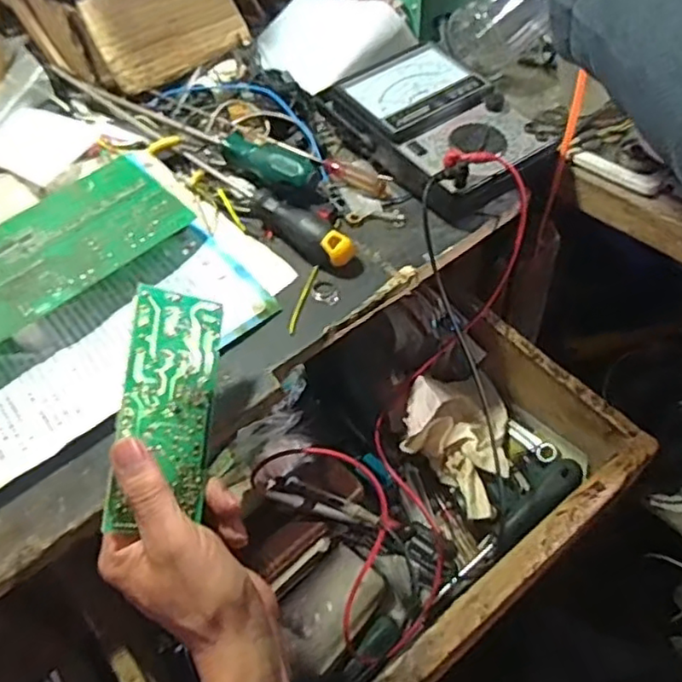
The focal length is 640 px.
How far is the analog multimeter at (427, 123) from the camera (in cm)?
54.4
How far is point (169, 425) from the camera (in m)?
0.370
